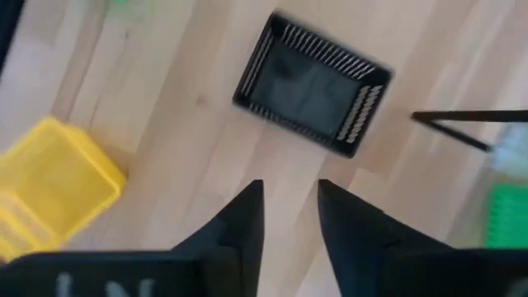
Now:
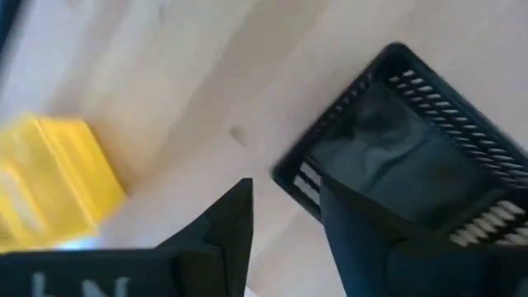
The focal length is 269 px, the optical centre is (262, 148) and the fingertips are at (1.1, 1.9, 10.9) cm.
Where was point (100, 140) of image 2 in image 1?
[95, 141]
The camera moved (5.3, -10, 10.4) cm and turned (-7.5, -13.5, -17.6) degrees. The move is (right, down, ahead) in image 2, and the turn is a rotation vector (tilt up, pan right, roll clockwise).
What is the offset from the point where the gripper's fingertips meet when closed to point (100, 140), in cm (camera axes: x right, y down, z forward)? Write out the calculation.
Same point in image 1: (95, 141)
Lens distortion: small
Without the rotation = (95, 141) rotated by (7.5, 13.5, 17.6) degrees = (183, 71)
Parallax in x = 183 − 100 = 83 px
Pixels from centre = 183 − 262 = -79 px
Depth = (focal length × move right − pixels from centre × move ahead) ÷ parallax = (269 × 5.3 − (-79) × 10.4) ÷ 83 = (1425.7 − (-821.6)) ÷ 83 = 2247.3 ÷ 83 = 27.1 cm
Right of the camera ≈ -16.5 cm
Down from the camera ≈ -0.8 cm
From the fingertips = (right, down, depth) − fingertips = (-16.5, -0.8, 27.1) − (1.1, 1.9, 10.9) = (-17.6, -2.7, 16.2) cm
Between the fingers? no
